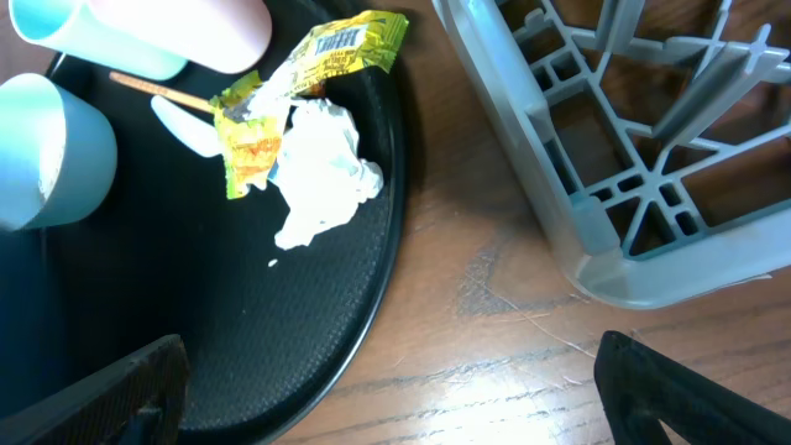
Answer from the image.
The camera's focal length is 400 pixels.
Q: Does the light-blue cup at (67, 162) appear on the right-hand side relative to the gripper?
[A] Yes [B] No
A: [B]
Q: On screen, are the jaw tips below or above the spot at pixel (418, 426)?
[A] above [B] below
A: [A]
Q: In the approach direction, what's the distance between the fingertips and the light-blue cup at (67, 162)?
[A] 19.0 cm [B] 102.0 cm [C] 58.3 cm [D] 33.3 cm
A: [A]
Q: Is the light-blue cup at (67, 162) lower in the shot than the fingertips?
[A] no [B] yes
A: [A]
